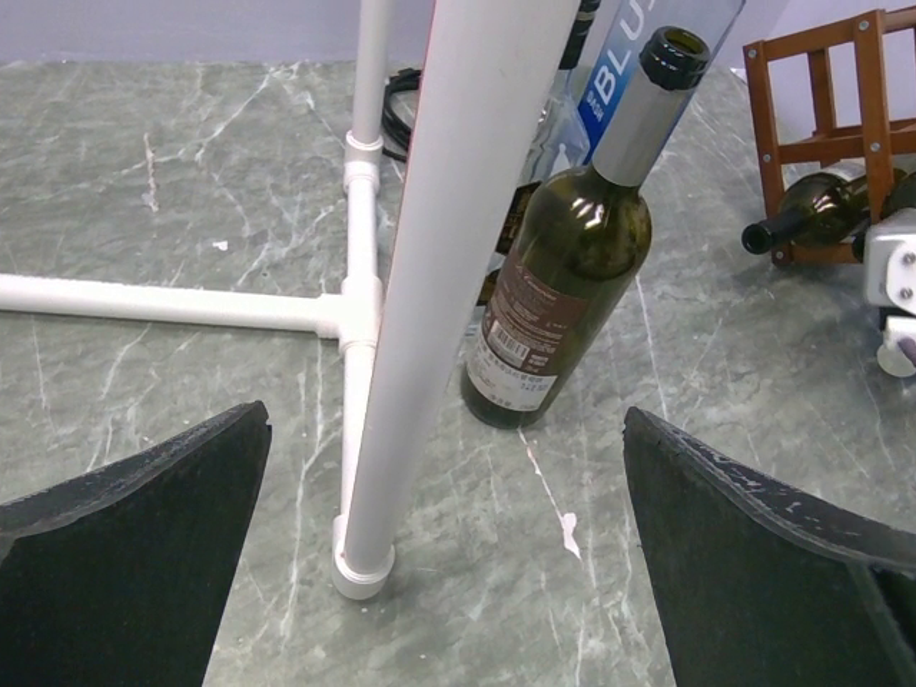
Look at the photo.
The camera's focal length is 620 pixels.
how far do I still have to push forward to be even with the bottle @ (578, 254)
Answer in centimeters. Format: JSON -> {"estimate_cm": 16.7}
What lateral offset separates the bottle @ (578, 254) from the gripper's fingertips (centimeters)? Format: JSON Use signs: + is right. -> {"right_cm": 6.3}
